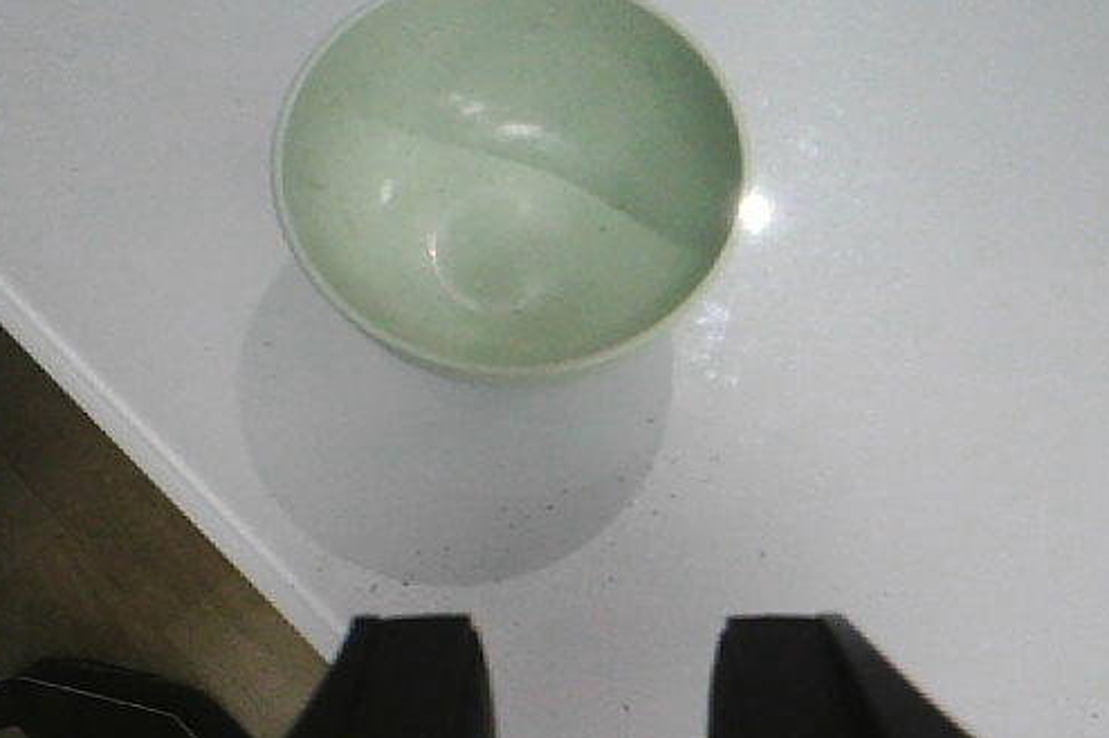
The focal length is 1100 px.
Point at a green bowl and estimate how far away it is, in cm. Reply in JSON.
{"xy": [508, 164], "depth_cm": 35.7}
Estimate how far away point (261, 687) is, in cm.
103.9
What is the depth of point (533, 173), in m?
0.358
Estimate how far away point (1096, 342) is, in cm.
36.7
